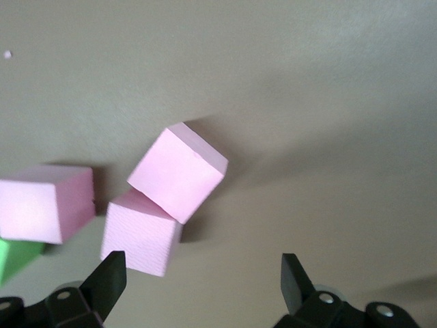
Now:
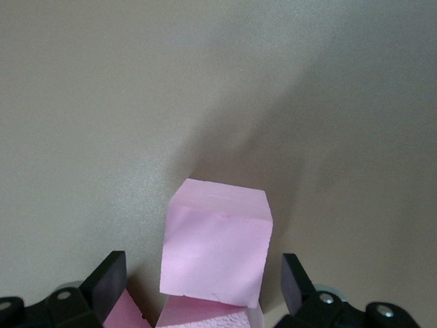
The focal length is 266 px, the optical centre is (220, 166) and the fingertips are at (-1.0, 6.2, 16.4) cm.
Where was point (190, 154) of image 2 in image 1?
[194, 107]
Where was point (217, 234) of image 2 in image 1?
[185, 164]
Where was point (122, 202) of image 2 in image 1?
[126, 111]
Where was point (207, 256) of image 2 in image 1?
[170, 174]
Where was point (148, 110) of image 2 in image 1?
[183, 59]
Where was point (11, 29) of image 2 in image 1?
out of view
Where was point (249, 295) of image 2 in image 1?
[182, 213]
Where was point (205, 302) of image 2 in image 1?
[153, 203]
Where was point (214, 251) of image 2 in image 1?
[176, 173]
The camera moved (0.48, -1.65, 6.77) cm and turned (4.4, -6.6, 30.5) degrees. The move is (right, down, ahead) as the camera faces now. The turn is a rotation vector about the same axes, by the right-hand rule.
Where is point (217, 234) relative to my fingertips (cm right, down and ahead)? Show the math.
In image 1: (185, 164)
Lens distortion: small
Without the rotation = (185, 164) rotated by (-4.4, 6.6, -30.5) degrees = (223, 194)
Disparity in y = 194 − 234 = -40 px
Pixels from centre = 194 − 166 = 28 px
Depth = (focal length × move down − pixels from centre × move ahead) / disparity = (266 × (-1.65) − 28 × 6.77) / (-40) = (-438.9 − 189.56) / (-40) = -628.46 / (-40) = 15.7 cm
Right of the camera = (x − centre x) × depth / focal length = (217 − 220) × 15.7 / 266 = -0.2 cm
Down from the camera = (y − centre y) × depth / focal length = (234 − 166) × 15.7 / 266 = 4.0 cm
Offset = (right, down, depth) − fingertips = (-0.2, 4.0, 15.7) − (-1.0, 6.2, 16.4) = (0.8, -2.2, -0.7) cm
Would closing now pinch that exact spot? no
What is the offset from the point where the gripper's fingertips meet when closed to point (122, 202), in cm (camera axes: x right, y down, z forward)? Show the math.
In image 1: (126, 111)
Lens distortion: small
Without the rotation = (126, 111) rotated by (-4.4, 6.6, -30.5) degrees = (149, 178)
Disparity in x = 149 − 122 = 27 px
Pixels from centre = 149 − 220 = -71 px
Depth = (focal length × move right − pixels from centre × move ahead) / disparity = (266 × 0.48 − (-71) × 6.77) / 27 = (127.68 − (-480.67)) / 27 = 608.35 / 27 = 22.5 cm
Right of the camera = (x − centre x) × depth / focal length = (122 − 220) × 22.5 / 266 = -8.3 cm
Down from the camera = (y − centre y) × depth / focal length = (202 − 166) × 22.5 / 266 = 3.0 cm
Offset = (right, down, depth) − fingertips = (-8.3, 3.0, 22.5) − (-1.0, 6.2, 16.4) = (-7.3, -3.2, 6.1) cm
Would closing now pinch that exact spot? no
